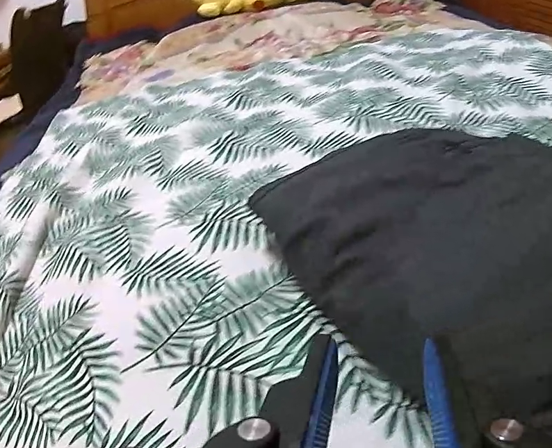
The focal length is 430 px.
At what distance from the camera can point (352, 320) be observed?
28.3 centimetres

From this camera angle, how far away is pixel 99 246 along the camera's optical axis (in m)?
0.463

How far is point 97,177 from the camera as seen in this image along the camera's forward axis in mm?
633

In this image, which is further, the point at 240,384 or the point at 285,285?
the point at 285,285

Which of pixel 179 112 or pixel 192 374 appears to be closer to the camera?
pixel 192 374

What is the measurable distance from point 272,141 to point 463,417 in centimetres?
56.4

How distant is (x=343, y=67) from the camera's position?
34.22 inches

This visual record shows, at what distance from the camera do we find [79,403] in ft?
0.966

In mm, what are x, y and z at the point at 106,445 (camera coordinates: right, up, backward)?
(-129, -150, -257)

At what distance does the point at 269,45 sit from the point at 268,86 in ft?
1.696

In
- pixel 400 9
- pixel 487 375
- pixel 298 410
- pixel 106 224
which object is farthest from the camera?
pixel 400 9

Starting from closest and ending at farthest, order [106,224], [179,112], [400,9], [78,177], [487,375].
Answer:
1. [487,375]
2. [106,224]
3. [78,177]
4. [179,112]
5. [400,9]

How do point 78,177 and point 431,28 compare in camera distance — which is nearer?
point 78,177

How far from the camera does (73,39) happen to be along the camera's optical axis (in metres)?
1.530

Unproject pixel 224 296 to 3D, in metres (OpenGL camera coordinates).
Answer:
(-0.045, -0.061, -0.363)

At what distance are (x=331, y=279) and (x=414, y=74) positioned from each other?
60.5 cm

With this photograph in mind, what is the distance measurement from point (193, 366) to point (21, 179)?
625 mm

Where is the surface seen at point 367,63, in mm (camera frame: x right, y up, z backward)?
(177, 336, -833)

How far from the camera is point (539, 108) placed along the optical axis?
1.836 feet

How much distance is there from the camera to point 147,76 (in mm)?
1178

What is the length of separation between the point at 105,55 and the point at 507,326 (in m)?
1.654

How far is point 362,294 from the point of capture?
281 mm

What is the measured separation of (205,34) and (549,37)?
3.711 ft
